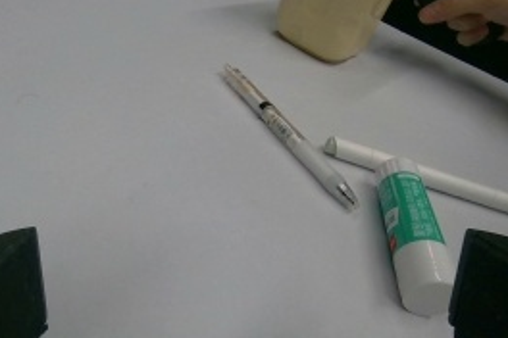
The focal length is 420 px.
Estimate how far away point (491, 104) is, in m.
0.432
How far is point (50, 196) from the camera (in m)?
0.189
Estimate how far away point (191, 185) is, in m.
0.220
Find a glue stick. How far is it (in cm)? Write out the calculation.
Location: (424, 264)
Edges: (390, 242), (438, 231)
Apparent size = √((438 − 390)² + (242 − 231)²) = 49 px
True size ≈ 2.3 cm
Distance from the camera = focal length × true size ÷ apparent size = 420 × 2.3 ÷ 49 = 19.7 cm
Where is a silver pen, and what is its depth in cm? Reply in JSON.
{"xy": [310, 156], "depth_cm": 25.3}
